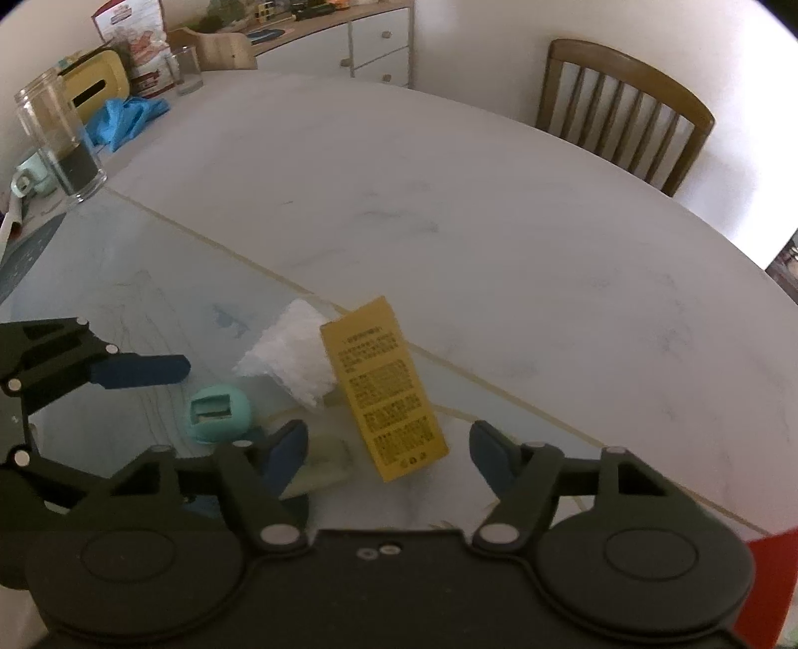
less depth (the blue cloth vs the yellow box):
the yellow box
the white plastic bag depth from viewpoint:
18.0 cm
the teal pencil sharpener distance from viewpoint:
16.8 cm
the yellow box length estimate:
7.0 cm
